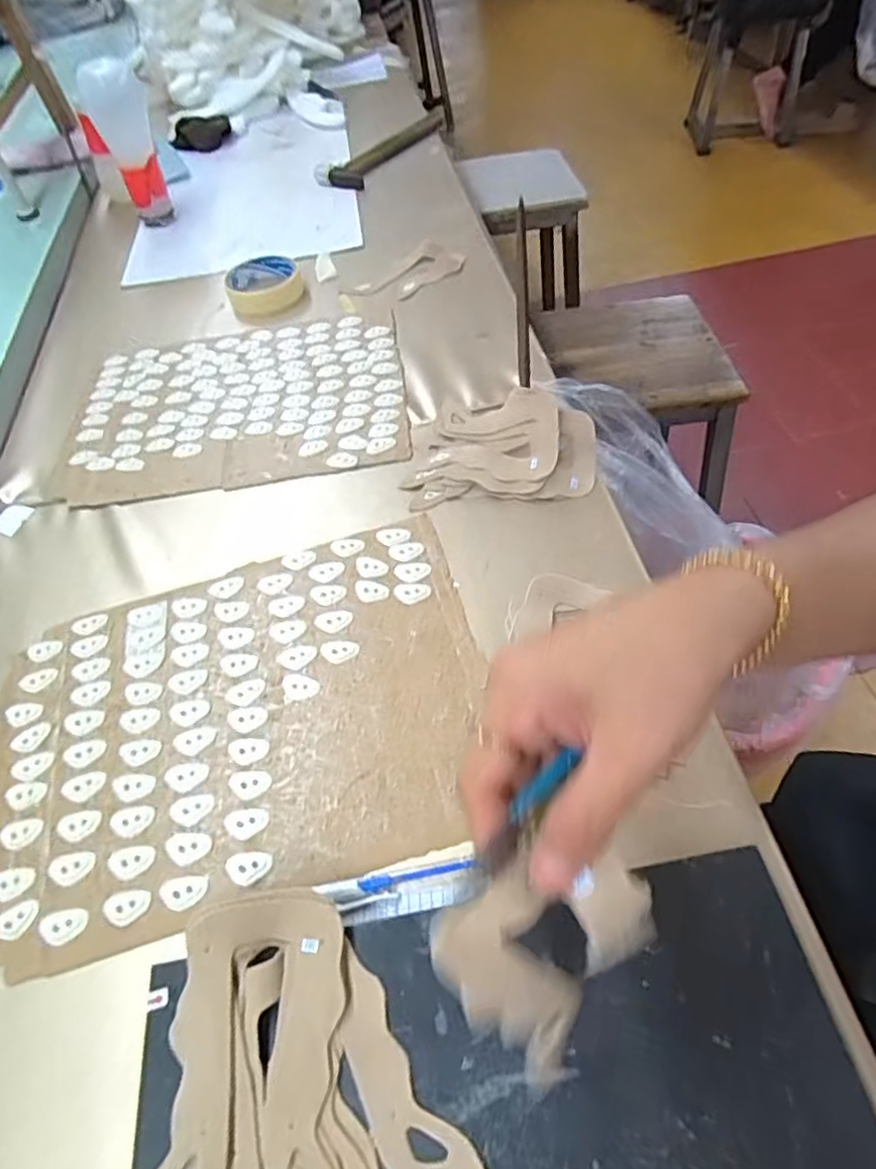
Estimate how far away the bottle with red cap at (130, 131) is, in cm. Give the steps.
Opposite edges: (106, 57), (146, 225)
Actual size ≈ 22.1 cm
Size in pixels = √((146 − 106)² + (225 − 57)²) = 173 px
Focal length ≈ 640 px
Distance = focal length × actual size / size in pixels = 640 × 22.1 / 173 = 81.8 cm
